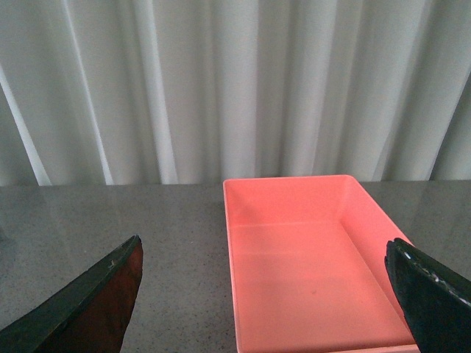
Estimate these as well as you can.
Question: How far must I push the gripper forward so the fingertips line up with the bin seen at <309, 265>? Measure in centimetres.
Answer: About 27.9 centimetres along the axis.

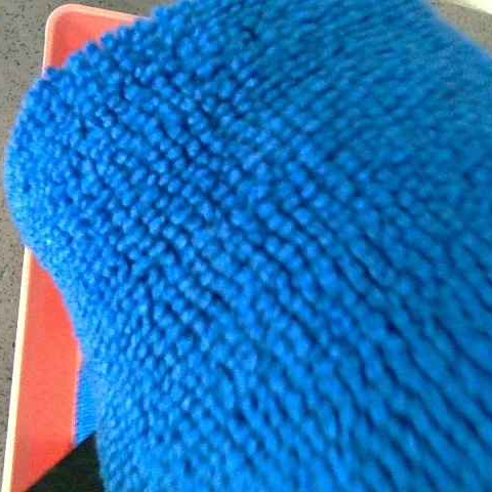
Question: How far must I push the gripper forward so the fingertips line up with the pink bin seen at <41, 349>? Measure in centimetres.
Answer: About 8.9 centimetres along the axis.

